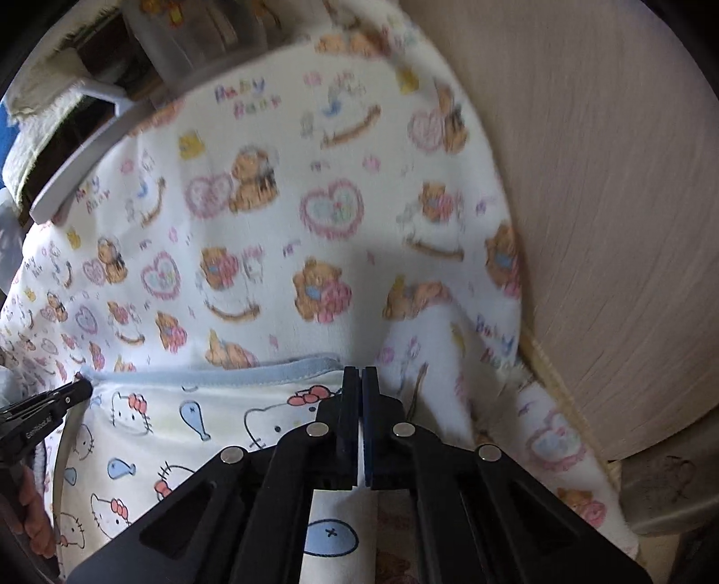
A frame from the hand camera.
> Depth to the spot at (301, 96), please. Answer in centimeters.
approximately 11.9 centimeters
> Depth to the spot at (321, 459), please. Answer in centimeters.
approximately 7.0 centimeters
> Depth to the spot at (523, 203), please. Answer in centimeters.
approximately 9.5 centimeters
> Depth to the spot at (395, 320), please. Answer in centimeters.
approximately 15.6 centimeters
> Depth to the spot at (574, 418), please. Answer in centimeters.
approximately 9.4 centimeters
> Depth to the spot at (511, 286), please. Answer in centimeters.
approximately 11.3 centimeters
